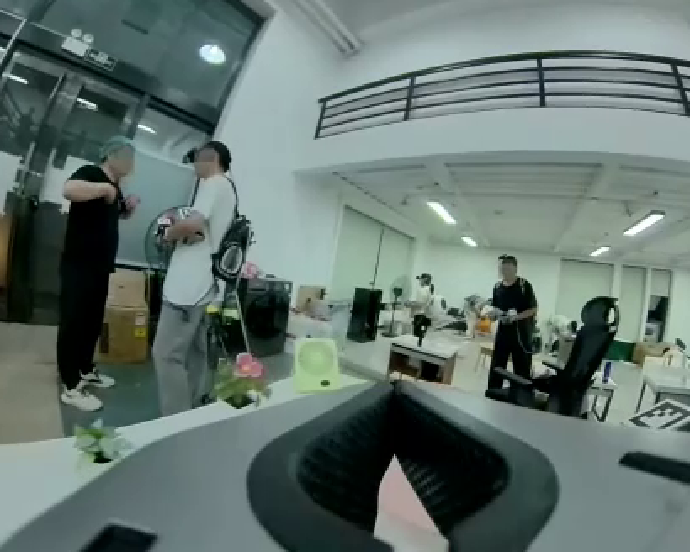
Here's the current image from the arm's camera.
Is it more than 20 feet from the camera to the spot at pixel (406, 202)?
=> no
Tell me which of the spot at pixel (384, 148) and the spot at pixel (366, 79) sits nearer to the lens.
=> The spot at pixel (384, 148) is closer to the camera.
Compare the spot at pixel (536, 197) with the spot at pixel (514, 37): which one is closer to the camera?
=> It's the spot at pixel (514, 37).
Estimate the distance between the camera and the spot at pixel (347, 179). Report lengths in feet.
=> It's about 15.1 feet away.
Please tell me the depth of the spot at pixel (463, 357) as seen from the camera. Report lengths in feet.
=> Its depth is about 15.5 feet.
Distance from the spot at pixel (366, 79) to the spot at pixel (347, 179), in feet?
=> Just about 5.9 feet.
